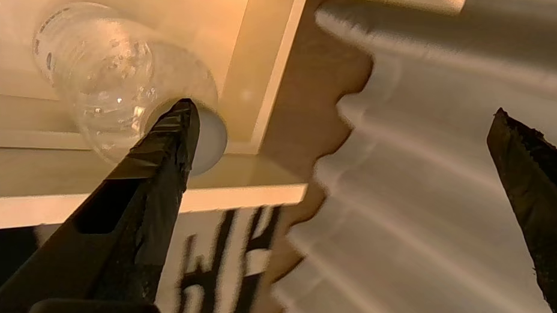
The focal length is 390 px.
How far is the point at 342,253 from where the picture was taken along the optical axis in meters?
0.929

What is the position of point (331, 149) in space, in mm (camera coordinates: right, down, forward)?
(136, -19, 978)

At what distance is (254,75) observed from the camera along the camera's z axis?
1.144 feet

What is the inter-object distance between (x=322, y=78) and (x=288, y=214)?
0.349 metres

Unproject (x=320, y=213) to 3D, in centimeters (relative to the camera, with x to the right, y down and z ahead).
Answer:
(11.3, 15.1, 102.2)

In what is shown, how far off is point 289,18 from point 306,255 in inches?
33.44

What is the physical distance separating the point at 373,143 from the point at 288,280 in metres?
0.445

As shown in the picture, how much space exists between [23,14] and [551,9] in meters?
0.717

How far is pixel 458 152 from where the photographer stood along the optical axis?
0.750 m

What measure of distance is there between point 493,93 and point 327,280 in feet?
1.949

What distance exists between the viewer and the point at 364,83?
3.113ft

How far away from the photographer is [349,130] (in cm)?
98.6

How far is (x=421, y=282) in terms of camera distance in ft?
2.591

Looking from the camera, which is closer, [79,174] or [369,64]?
[79,174]

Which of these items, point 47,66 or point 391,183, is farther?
point 391,183

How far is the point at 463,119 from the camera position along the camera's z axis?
2.428 ft

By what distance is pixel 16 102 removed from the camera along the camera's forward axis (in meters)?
0.279

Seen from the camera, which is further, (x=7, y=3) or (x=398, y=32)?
(x=398, y=32)

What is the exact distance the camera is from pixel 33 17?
0.907 feet

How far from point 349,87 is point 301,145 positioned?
0.185 meters

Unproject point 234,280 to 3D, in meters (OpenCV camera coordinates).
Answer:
(-0.103, 0.295, 0.943)
